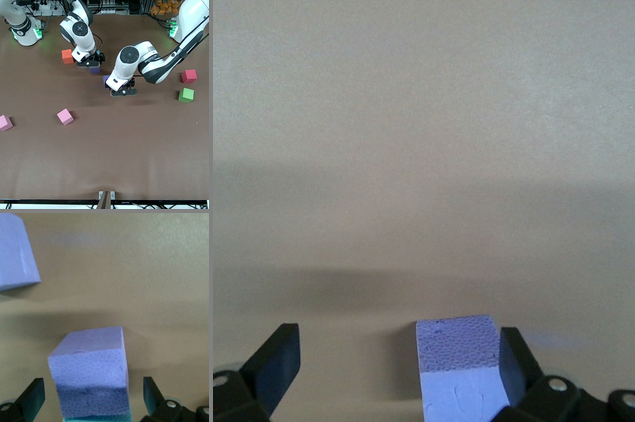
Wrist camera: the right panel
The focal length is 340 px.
How far to the left or right of where the gripper is pointing is the block at [458, 370]?
0.033 m to the right

How far past the fingertips, in the pointing direction, is the block at [458, 370]?
~0.042 m

